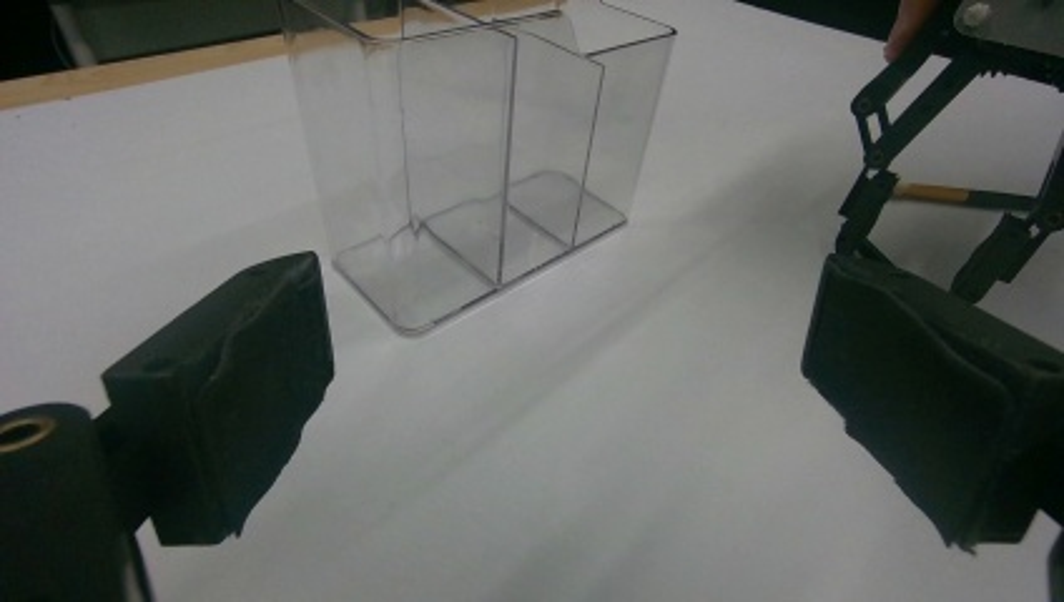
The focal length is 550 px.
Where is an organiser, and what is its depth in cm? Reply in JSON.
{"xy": [478, 104], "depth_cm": 15.4}
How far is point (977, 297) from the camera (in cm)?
21.4
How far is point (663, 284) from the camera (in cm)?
23.0
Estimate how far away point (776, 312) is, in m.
0.222
